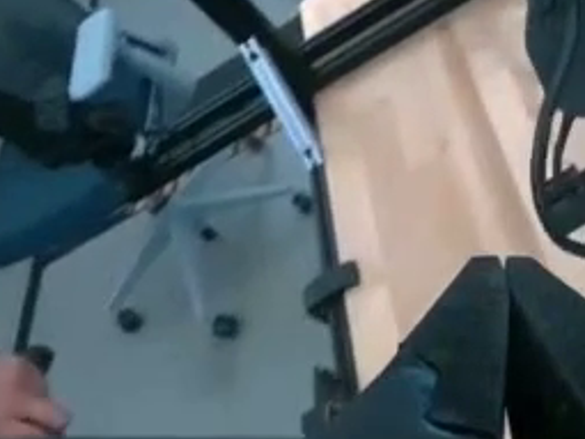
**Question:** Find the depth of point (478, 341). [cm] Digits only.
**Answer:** 7.5

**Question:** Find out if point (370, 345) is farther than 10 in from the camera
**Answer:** yes

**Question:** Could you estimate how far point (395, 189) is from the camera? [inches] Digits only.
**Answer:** 28.1

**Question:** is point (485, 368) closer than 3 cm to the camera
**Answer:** no

